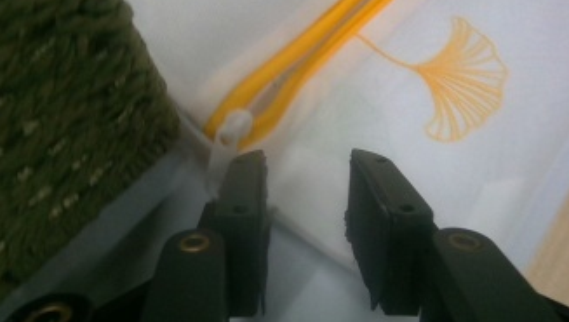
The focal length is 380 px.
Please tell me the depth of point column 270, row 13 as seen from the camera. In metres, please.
0.150 m.
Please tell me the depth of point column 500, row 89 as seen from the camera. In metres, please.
0.149 m.
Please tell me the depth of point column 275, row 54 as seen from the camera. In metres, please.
0.137 m.
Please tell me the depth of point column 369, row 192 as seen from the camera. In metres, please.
0.083 m.
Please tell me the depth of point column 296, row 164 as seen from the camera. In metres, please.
0.115 m.
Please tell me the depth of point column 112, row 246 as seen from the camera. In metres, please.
0.116 m.
